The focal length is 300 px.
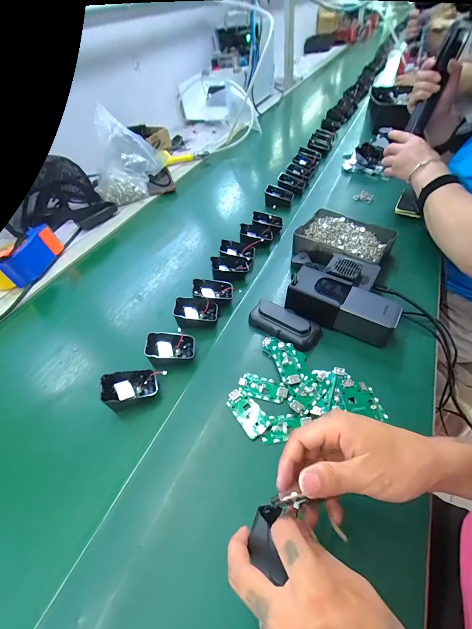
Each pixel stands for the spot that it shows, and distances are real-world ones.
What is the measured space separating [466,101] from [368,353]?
0.989 metres

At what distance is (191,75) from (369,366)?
4.762 ft

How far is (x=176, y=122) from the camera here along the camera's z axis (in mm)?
1280

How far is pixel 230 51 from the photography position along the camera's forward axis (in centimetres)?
138.1

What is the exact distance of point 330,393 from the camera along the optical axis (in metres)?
0.379

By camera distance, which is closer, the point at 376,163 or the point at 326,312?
the point at 326,312

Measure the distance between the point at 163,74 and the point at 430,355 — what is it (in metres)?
1.343

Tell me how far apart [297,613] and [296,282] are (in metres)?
0.359

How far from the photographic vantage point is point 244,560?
0.212m

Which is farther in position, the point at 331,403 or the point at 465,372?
the point at 465,372

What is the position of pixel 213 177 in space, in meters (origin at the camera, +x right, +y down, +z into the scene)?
(-0.084, -0.503, 1.088)

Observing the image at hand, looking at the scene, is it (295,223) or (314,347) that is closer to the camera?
(314,347)

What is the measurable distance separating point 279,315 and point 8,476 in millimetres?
581

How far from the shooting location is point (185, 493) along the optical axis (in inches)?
12.58

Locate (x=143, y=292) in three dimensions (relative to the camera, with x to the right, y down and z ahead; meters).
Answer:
(-0.176, -0.041, 0.566)

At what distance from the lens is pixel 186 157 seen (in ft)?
3.287

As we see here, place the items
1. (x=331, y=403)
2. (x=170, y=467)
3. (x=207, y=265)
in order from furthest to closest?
(x=207, y=265) → (x=331, y=403) → (x=170, y=467)

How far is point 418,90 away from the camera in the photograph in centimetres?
61.5

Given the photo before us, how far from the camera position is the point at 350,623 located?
0.166 meters

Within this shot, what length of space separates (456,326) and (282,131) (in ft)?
4.616

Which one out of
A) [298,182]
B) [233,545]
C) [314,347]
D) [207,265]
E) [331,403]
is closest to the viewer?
[233,545]

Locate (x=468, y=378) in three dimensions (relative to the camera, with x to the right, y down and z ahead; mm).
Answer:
(532, 146, 678)

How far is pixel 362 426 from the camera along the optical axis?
0.822ft
